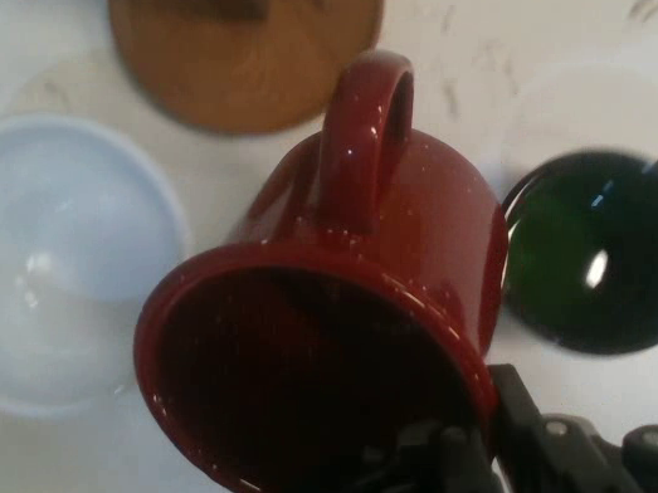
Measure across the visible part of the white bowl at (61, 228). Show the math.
Real size ≈ 14.9 cm
Edge pixels: (62, 117), (62, 410)
Size in the image = 410 − 117 = 293 px
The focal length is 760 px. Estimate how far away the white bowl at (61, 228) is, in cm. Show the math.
Distance from the camera = focal length × real size / size in the image = 760 × 14.9 / 293 = 38.6 cm
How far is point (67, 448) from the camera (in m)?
0.42
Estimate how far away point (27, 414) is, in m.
0.40
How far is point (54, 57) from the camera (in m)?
0.42
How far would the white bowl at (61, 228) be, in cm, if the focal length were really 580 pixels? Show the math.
Distance from the camera = focal length × real size / size in the image = 580 × 14.9 / 293 = 29.5 cm
